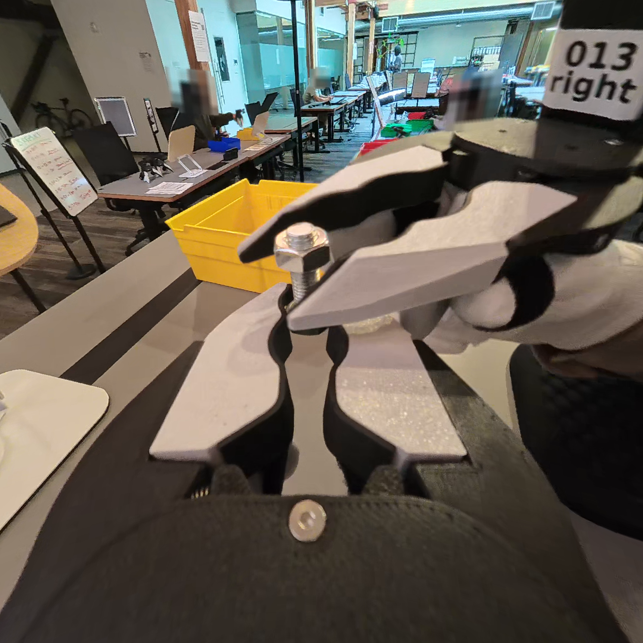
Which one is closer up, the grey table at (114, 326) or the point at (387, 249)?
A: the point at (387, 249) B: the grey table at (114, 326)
A
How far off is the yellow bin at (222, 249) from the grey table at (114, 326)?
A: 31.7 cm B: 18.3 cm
B
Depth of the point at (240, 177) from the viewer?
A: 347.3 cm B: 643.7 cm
A
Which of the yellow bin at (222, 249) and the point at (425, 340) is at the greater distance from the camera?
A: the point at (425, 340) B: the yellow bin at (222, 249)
B
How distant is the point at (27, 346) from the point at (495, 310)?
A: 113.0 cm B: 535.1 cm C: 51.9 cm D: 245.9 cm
C
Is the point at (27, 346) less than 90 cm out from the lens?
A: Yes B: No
A
